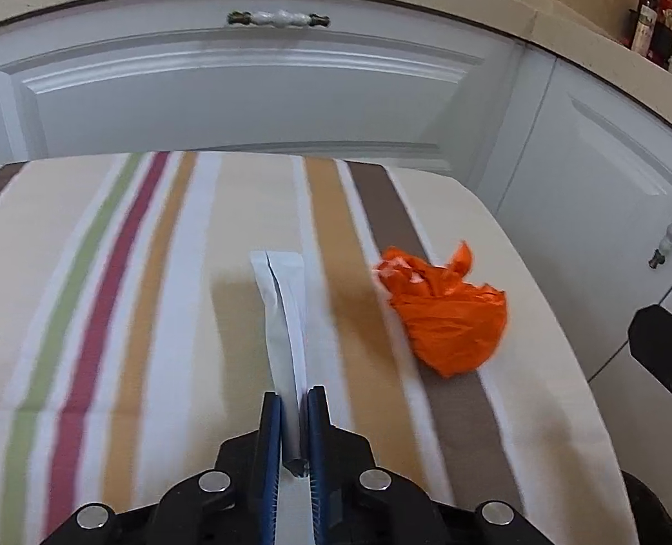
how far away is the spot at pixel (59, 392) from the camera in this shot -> Approx. 119 millimetres.
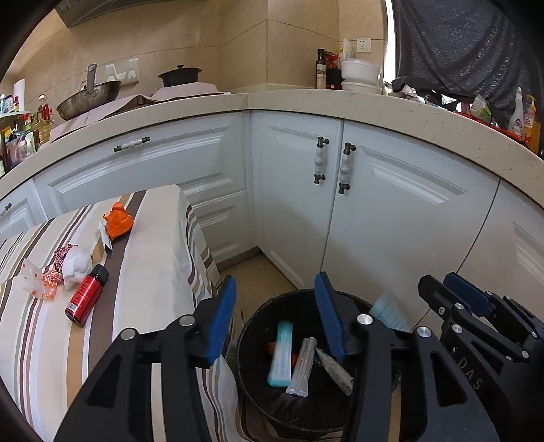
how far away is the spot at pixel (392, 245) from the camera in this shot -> Approx. 398 millimetres.
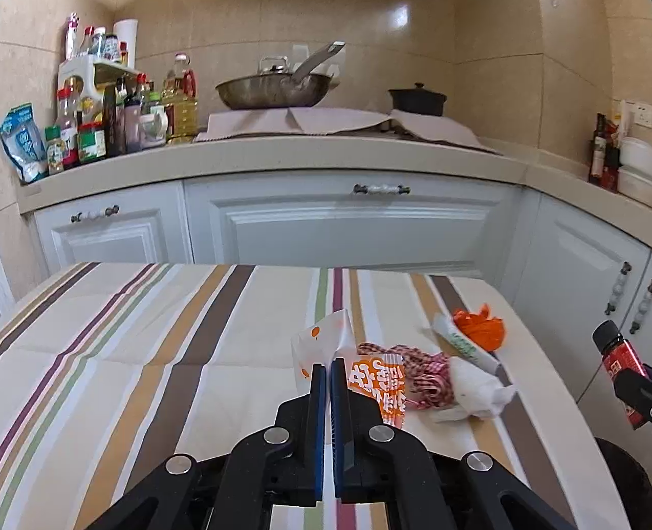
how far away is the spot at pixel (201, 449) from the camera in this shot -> Approx. 183 millimetres.
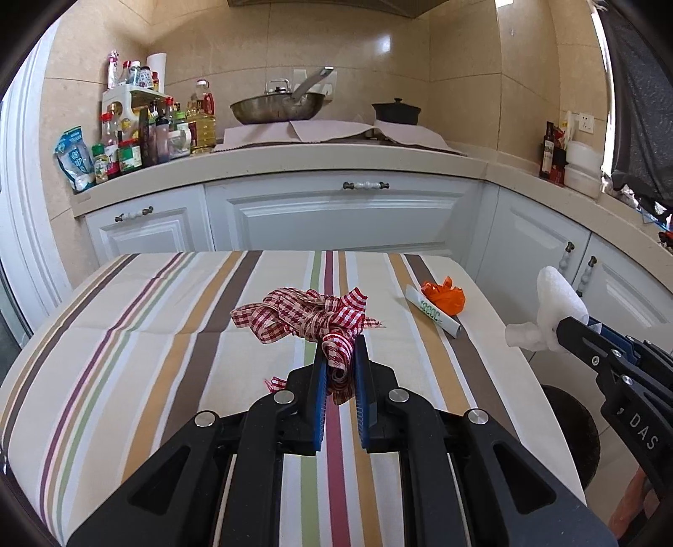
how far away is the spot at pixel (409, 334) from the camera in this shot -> Approx. 281 millimetres.
